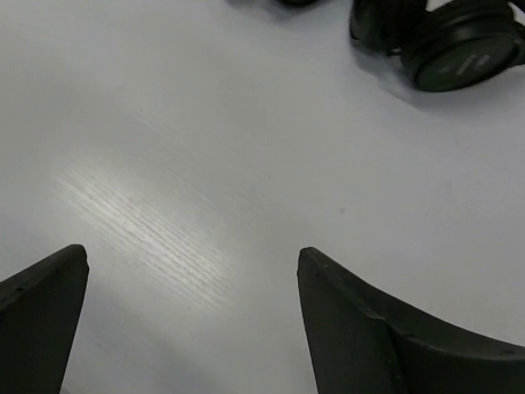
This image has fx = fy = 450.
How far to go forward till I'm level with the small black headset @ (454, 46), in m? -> 0.163
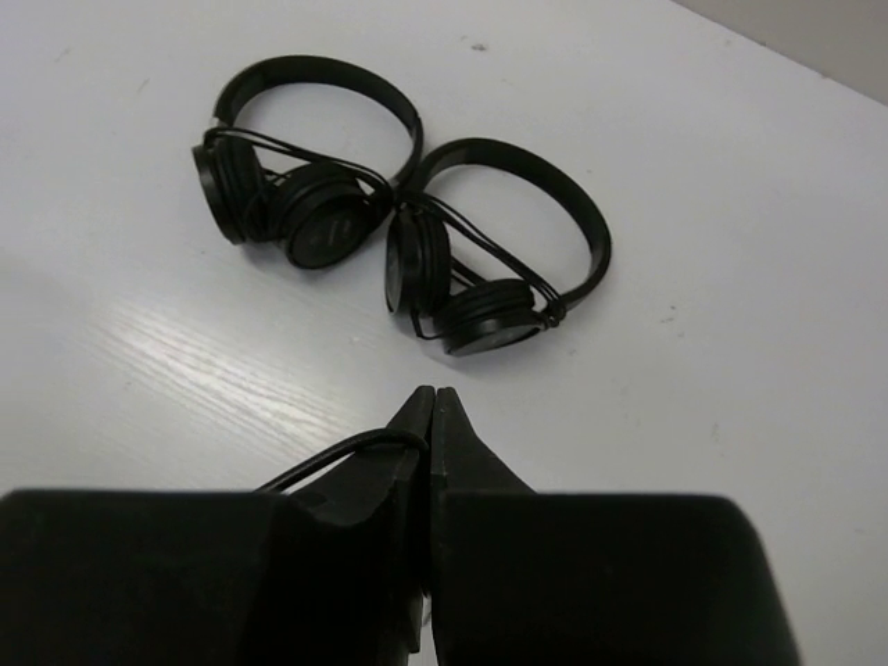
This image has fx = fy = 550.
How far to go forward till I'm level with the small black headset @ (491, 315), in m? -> 0.134
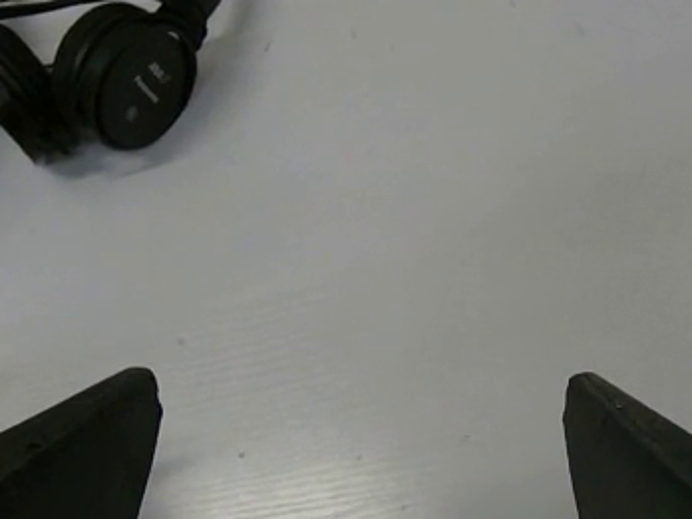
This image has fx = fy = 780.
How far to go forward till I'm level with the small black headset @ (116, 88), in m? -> 0.220
